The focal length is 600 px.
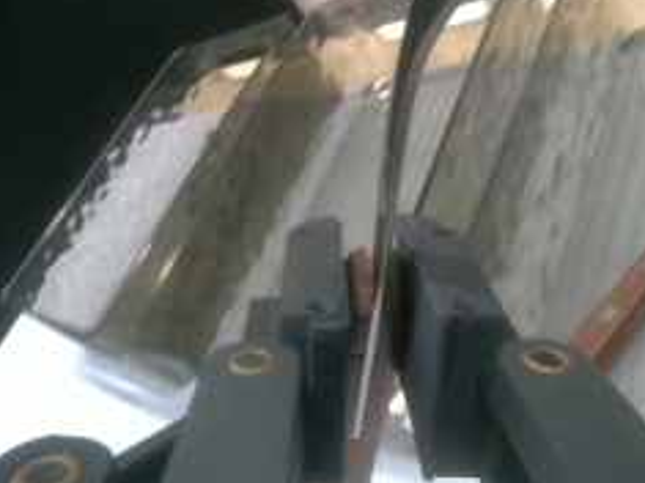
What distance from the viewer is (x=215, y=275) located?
1.152 ft

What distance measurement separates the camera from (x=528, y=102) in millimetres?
249

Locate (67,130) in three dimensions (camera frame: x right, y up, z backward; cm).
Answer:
(-54.5, 23.8, -125.7)

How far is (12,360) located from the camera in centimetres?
53.4

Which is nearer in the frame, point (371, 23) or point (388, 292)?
point (388, 292)

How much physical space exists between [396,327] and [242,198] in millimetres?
283

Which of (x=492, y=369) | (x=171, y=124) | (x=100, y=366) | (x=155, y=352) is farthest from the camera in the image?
(x=171, y=124)

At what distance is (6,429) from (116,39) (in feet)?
3.494

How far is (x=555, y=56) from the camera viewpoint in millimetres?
265

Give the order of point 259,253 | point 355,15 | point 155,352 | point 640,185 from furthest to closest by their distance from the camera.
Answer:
point 355,15 → point 259,253 → point 155,352 → point 640,185

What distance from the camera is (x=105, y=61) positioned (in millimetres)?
1311

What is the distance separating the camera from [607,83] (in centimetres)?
30.6

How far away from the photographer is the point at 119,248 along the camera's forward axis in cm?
49.8

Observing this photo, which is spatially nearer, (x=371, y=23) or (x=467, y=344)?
(x=467, y=344)

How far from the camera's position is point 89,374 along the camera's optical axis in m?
0.453

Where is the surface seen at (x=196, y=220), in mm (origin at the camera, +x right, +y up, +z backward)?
(-73, 12, -342)

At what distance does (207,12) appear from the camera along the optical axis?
1.503m

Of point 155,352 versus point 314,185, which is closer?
point 155,352

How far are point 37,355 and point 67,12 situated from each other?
0.972m

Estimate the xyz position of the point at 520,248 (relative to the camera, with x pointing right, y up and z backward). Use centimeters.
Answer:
(8.1, -0.3, -24.6)

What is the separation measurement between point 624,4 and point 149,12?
50.32 inches

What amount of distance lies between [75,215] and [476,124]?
332 millimetres

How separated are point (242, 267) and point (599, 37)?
23.4cm
